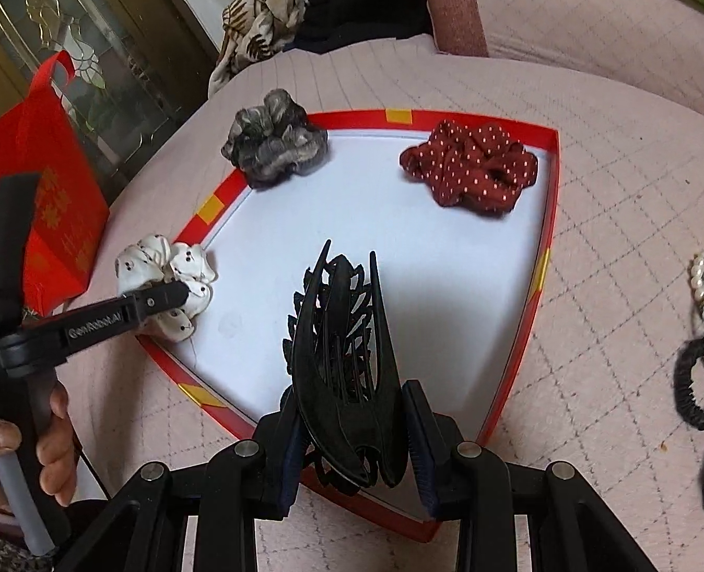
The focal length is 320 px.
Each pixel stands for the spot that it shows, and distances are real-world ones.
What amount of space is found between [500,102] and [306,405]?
0.329 metres

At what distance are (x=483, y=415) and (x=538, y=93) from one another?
13.08 inches

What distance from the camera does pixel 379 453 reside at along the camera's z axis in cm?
9.6

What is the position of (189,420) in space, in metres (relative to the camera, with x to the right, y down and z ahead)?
(-0.107, 0.087, 0.178)

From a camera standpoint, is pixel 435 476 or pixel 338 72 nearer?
pixel 435 476

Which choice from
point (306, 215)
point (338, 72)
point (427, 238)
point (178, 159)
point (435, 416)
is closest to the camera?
point (435, 416)

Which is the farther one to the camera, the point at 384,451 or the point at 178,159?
the point at 178,159

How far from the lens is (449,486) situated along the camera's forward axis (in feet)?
0.210

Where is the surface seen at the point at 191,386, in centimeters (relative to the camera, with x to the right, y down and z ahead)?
(-9.4, 5.8, 16.4)

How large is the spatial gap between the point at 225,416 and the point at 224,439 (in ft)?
0.090

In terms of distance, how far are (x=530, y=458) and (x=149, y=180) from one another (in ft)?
2.128

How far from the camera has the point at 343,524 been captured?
120 mm

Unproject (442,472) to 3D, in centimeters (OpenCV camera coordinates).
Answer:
(2.2, 4.6, 6.8)

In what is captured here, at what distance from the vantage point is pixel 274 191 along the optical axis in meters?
0.270

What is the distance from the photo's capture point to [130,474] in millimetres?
168

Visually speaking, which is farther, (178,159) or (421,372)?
(178,159)

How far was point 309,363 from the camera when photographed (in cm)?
10.9

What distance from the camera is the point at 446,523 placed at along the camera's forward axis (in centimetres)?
10.8

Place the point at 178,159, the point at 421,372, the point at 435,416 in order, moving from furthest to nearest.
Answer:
the point at 178,159 > the point at 421,372 > the point at 435,416

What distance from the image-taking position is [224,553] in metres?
0.040

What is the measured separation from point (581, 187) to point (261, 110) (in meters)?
0.276

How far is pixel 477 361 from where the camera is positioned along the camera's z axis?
143 millimetres

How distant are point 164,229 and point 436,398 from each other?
34.7cm
